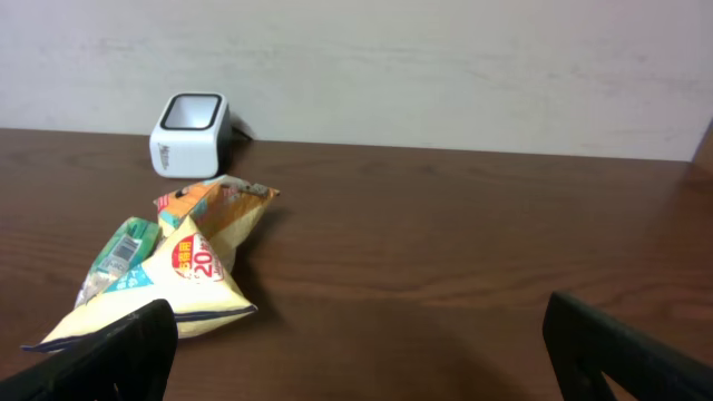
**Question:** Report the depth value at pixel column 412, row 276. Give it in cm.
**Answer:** 34.2 cm

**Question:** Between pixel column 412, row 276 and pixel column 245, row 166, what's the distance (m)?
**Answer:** 0.309 m

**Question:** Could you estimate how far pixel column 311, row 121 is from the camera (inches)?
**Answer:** 23.3 in

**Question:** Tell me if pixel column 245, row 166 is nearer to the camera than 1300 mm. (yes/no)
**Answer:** Yes

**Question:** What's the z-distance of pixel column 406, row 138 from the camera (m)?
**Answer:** 0.600 m

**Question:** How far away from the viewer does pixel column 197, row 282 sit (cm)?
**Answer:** 22.8 cm

